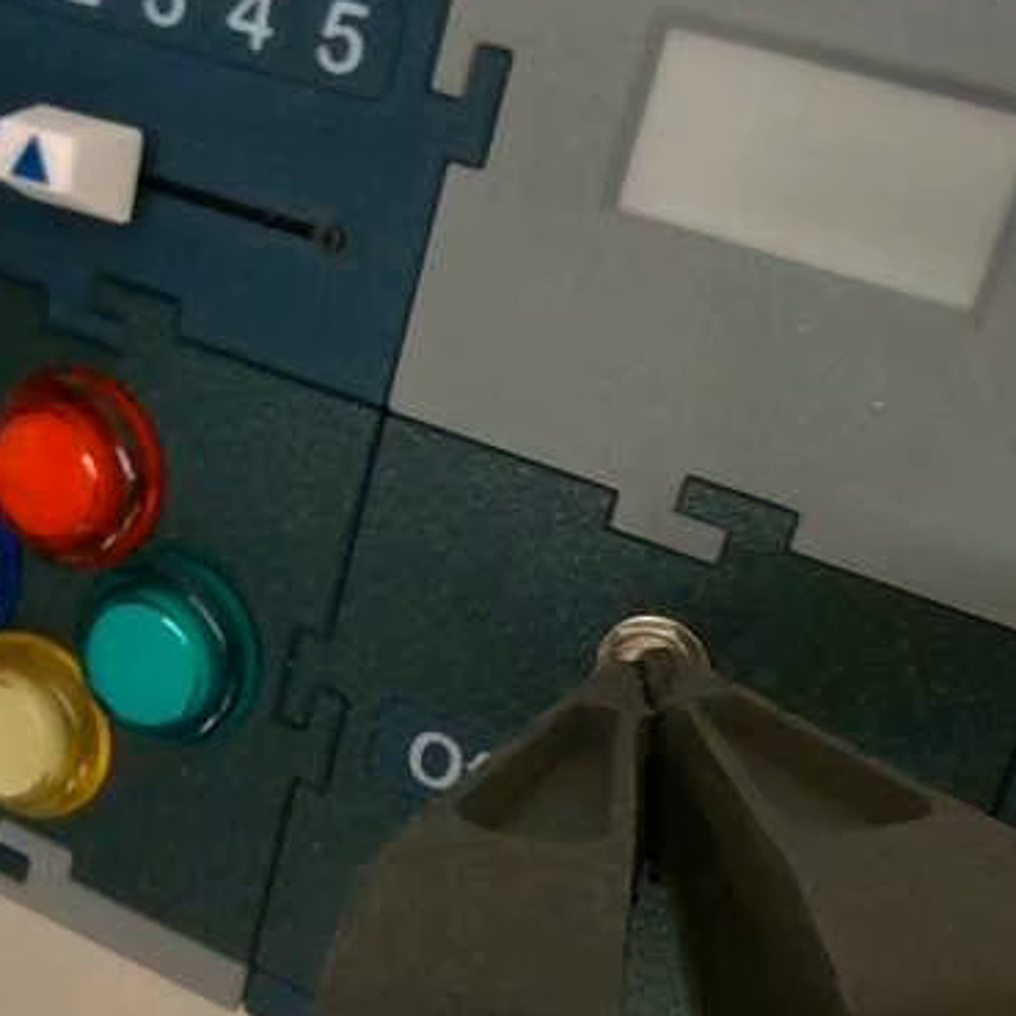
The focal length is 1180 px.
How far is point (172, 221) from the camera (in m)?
0.182
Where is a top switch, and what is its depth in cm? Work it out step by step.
Position in the image: (64, 152)
Opposite edges: (54, 204), (78, 113)
Size in the image = sqrt((78 - 54)^2 + (204 - 113)^2) = 94 px
Actual size: about 1.4 cm
Distance from the camera = focal length * actual size / size in the image = 1180 * 1.4 / 94 = 17.6 cm
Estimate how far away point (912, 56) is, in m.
0.149
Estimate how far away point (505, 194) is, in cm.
16.7
